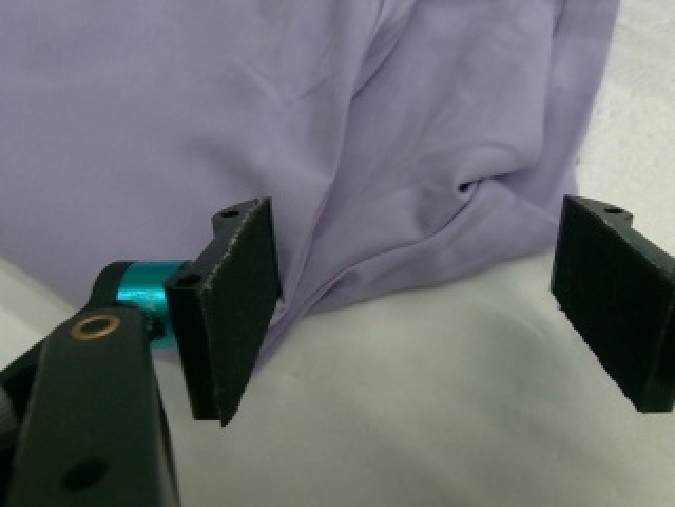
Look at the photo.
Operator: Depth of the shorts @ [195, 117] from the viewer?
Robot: 0.117 metres
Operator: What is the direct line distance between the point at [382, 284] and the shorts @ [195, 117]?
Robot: 0.064 metres
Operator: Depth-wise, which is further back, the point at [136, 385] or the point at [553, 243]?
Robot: The point at [553, 243]
